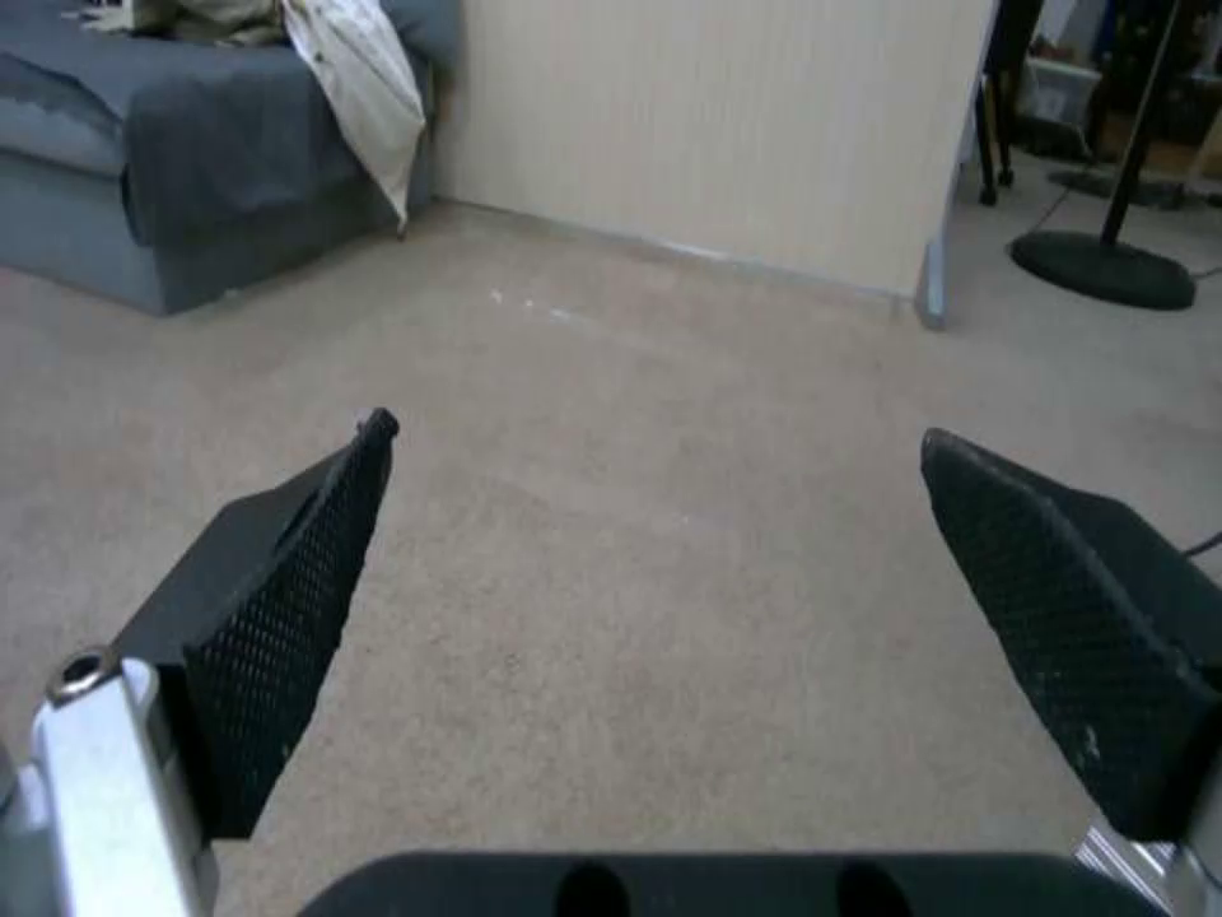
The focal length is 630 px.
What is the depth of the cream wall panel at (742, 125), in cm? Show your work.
Real size ≈ 108.5 cm
Endpoints: (451, 78), (959, 161)
Size in the image = √((959 − 451)² + (161 − 78)²) = 515 px
Depth = focal length × real size ÷ size in the image = 630 × 108.5 ÷ 515 = 132.7 cm
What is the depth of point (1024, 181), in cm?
236.6
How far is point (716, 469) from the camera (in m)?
0.758
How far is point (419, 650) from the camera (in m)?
0.513
